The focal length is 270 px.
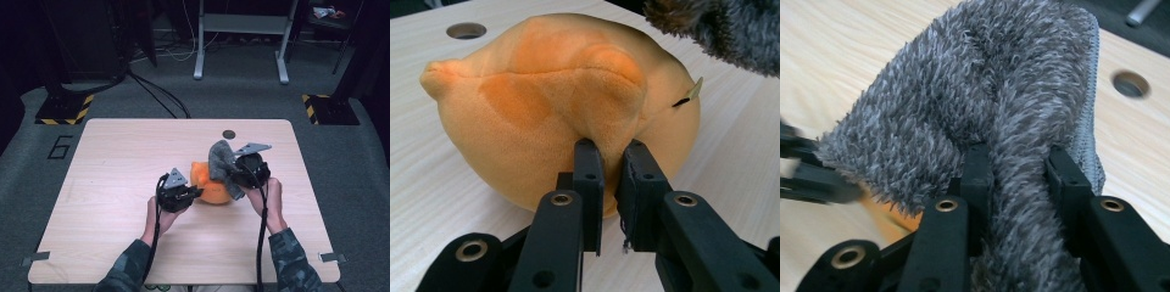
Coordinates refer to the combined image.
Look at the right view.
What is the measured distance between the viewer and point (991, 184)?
85mm

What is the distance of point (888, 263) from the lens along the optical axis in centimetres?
6.6

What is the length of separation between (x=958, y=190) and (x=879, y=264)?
33 mm

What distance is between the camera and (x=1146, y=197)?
249 mm

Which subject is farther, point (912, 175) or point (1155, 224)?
point (1155, 224)

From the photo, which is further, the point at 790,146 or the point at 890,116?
the point at 790,146

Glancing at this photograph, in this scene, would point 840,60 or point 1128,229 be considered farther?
point 840,60

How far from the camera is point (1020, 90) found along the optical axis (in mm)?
106

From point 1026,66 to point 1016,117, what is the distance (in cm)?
2.7

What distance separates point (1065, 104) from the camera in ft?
0.318

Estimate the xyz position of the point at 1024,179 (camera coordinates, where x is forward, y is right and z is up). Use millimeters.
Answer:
(87, 17, -11)

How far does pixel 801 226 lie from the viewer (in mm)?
237

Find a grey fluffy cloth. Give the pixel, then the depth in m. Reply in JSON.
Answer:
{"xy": [1002, 104], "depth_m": 0.109}

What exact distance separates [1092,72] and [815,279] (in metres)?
0.126

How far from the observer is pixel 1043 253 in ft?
0.240

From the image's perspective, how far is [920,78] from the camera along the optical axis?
4.71 inches

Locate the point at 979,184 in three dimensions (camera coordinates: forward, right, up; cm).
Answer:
(7.6, 0.1, -1.1)

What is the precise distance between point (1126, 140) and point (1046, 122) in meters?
0.236
